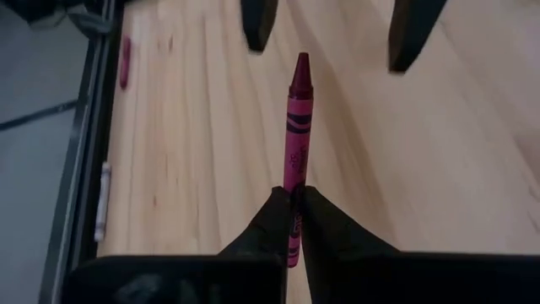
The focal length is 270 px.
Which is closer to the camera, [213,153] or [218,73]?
[213,153]

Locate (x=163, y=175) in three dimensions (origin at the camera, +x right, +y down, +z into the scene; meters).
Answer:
(-0.114, 0.022, 0.285)

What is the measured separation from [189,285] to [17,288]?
177.6cm

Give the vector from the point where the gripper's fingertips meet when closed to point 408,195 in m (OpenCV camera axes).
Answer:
(0.100, 0.014, 0.109)

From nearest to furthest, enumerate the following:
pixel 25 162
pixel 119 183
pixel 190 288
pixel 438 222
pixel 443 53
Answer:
pixel 190 288, pixel 438 222, pixel 443 53, pixel 119 183, pixel 25 162

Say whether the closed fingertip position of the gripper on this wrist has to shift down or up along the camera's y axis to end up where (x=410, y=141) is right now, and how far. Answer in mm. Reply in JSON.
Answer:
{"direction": "up", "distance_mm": 30}

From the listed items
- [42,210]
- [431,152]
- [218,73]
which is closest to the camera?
[431,152]

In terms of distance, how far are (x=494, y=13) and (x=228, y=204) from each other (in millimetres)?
319

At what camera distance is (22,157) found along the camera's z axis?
64.00 inches

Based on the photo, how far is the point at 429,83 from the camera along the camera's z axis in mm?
254

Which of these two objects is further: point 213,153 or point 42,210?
point 42,210

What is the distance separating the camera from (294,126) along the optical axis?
0.290 ft

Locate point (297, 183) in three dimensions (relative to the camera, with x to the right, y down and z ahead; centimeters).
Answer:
(0.9, 1.1, 9.9)

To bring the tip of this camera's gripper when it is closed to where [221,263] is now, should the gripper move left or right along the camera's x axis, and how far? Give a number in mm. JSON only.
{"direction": "left", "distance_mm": 16}

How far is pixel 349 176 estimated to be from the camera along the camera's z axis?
23.7cm

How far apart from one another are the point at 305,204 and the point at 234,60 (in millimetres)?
278

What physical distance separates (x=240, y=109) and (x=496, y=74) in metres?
0.242

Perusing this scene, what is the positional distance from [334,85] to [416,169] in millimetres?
113

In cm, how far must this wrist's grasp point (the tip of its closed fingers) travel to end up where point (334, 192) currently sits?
13.3

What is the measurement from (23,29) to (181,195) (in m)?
3.037

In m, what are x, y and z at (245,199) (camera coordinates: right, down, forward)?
(-0.024, 0.042, 0.252)

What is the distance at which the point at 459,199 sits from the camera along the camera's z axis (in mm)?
208

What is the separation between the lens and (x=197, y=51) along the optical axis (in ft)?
1.152

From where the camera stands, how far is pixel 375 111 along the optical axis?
0.839 feet

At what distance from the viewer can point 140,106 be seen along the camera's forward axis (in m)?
0.335

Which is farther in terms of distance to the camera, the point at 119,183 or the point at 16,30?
the point at 16,30

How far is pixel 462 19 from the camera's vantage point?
27.2cm
